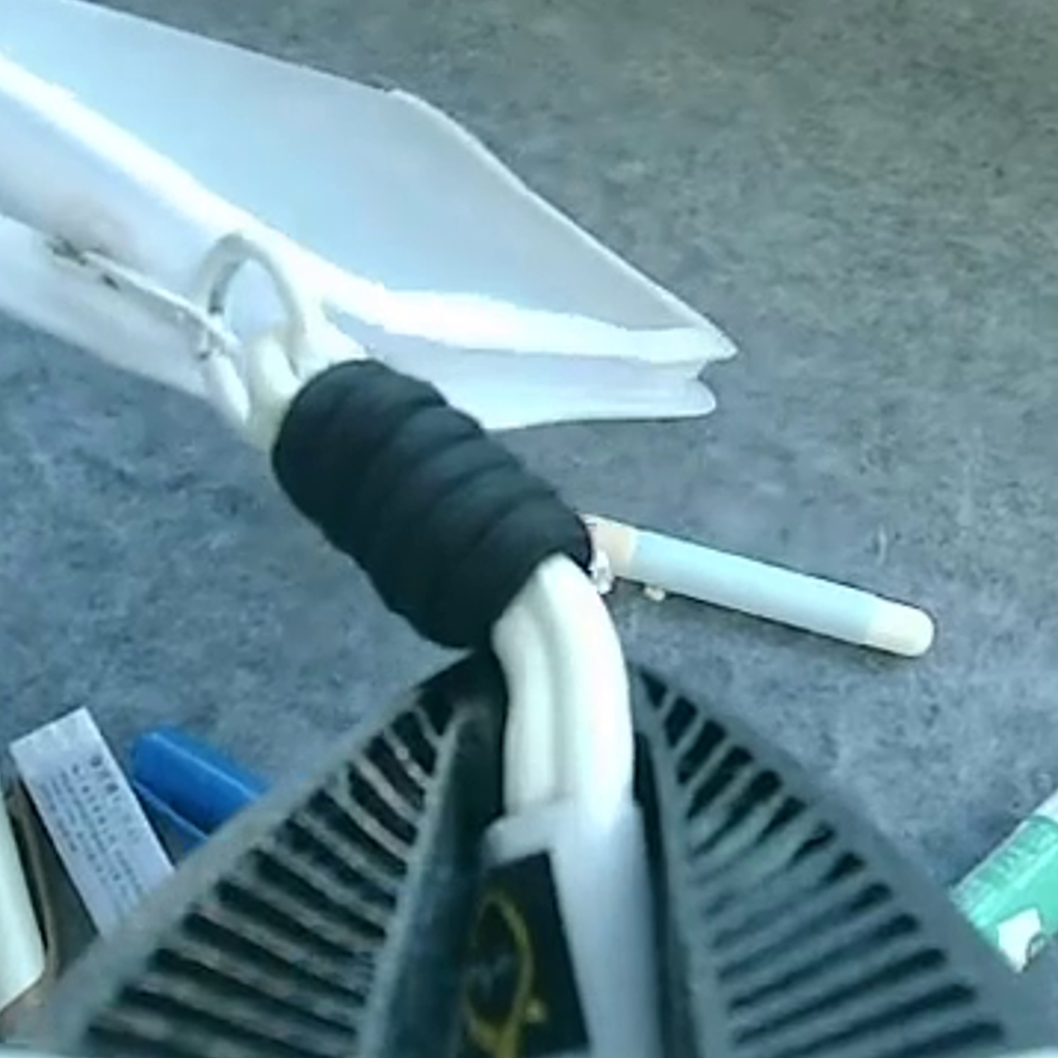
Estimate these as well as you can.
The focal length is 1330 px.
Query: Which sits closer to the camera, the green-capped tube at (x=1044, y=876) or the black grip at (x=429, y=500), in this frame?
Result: the black grip
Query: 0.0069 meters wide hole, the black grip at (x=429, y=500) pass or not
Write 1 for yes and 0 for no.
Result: 0
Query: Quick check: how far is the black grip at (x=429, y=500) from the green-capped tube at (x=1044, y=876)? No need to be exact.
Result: 8 inches
